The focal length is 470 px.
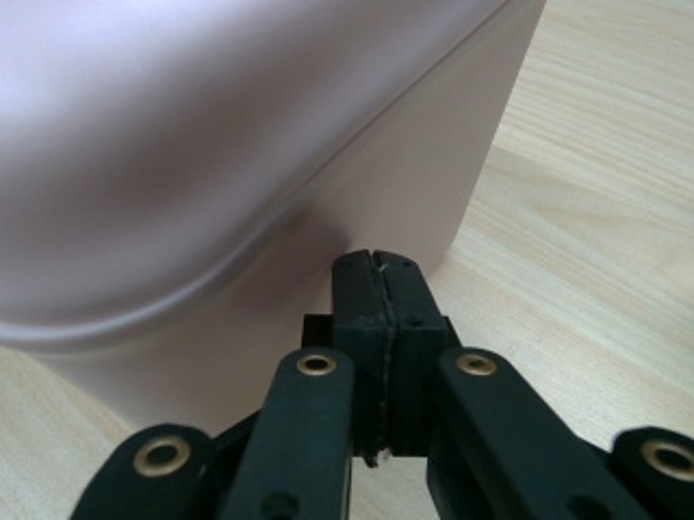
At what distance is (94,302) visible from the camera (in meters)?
0.068

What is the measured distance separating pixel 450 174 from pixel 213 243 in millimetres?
95

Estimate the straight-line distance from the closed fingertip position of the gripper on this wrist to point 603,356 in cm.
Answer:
12.8

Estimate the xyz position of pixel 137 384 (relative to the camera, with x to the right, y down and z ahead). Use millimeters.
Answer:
(-39, 23, 86)

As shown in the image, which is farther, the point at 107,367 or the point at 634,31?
the point at 634,31

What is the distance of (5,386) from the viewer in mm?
174

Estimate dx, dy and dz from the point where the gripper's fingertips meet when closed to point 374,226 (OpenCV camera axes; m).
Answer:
(0.002, -0.015, 0.005)

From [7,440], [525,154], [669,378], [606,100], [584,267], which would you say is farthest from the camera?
[606,100]

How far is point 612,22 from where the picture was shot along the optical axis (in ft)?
1.093

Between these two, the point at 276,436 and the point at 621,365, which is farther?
the point at 621,365

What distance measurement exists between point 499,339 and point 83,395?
0.536 feet

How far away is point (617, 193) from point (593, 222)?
0.026 m

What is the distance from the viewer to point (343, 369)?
7.1cm

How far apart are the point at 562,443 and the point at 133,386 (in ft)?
0.235

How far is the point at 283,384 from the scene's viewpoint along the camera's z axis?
6.7 cm

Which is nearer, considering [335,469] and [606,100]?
[335,469]

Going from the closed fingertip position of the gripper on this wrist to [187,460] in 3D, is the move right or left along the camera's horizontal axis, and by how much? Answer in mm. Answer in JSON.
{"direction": "left", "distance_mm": 24}

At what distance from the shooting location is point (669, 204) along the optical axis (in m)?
0.237

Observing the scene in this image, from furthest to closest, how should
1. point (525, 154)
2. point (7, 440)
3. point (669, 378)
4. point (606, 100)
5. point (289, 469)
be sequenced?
point (606, 100) → point (525, 154) → point (669, 378) → point (7, 440) → point (289, 469)

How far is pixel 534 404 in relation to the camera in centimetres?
6.3

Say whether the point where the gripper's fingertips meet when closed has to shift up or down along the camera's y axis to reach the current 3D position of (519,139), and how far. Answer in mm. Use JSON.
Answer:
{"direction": "up", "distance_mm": 72}

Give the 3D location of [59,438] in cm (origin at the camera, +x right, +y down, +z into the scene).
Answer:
(-10.3, 6.4, 16.5)

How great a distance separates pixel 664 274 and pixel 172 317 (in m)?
0.219

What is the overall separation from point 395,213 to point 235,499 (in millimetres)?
90

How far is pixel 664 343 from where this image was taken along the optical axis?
0.637 feet

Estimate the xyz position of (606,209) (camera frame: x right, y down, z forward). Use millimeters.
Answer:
(126, -25, 234)

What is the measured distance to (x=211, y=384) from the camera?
100 mm
